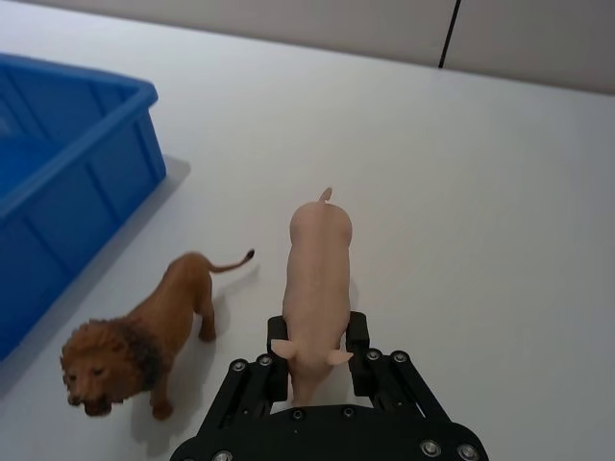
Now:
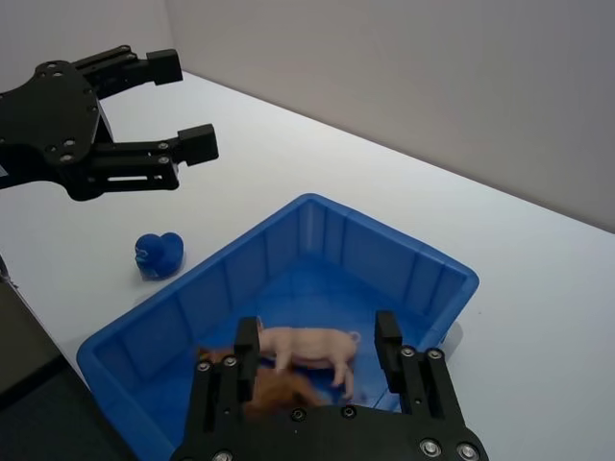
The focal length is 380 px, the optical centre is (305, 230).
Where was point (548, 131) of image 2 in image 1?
out of view
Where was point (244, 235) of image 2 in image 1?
out of view
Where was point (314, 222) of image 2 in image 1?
out of view
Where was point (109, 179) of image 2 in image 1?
moved
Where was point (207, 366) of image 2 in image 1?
on the gripper
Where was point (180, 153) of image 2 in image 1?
out of view
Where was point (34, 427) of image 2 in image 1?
out of view
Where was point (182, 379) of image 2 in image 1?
out of view
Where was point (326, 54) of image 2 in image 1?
out of view
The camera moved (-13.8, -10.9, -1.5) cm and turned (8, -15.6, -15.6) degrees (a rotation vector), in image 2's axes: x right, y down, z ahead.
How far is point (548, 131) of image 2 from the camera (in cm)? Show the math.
Same point in image 1: out of view, so can't triangulate
Depth ≈ 44.3 cm
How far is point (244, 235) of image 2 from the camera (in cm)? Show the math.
Same point in image 1: out of view, so can't triangulate
Depth ≈ 32.5 cm
